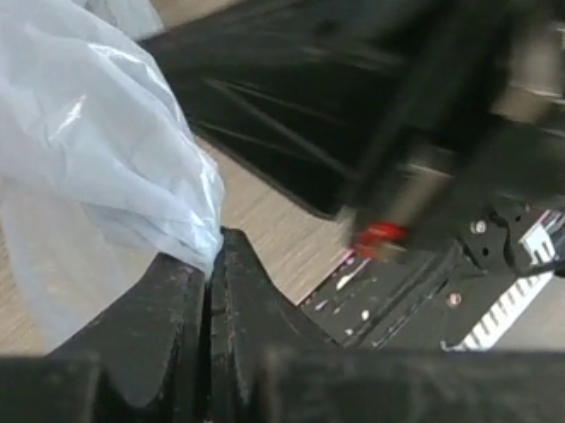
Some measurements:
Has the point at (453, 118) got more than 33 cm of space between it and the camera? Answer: no
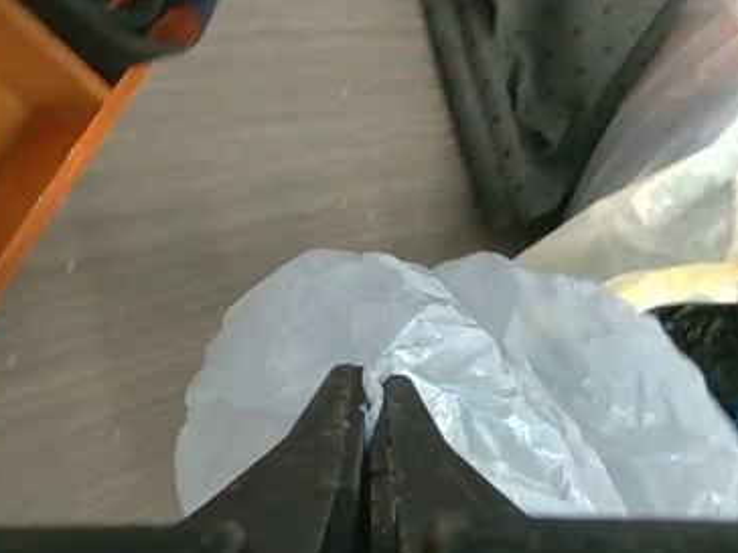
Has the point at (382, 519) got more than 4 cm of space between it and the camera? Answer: yes
